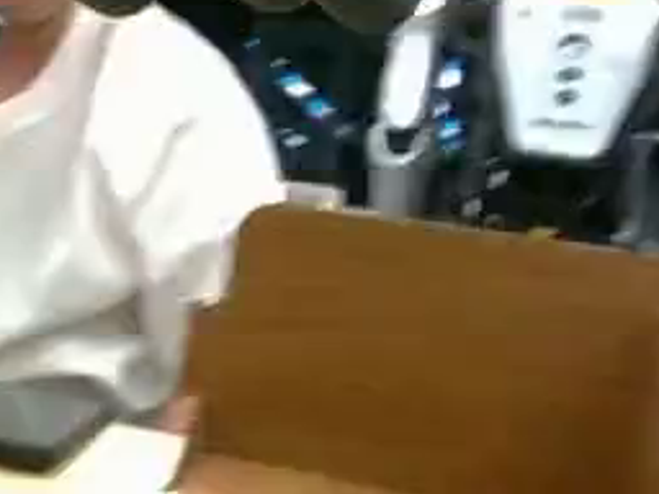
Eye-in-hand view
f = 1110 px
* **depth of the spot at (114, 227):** 942 millimetres
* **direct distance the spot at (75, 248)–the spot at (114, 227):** 38 millimetres
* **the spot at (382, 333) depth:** 255 millimetres
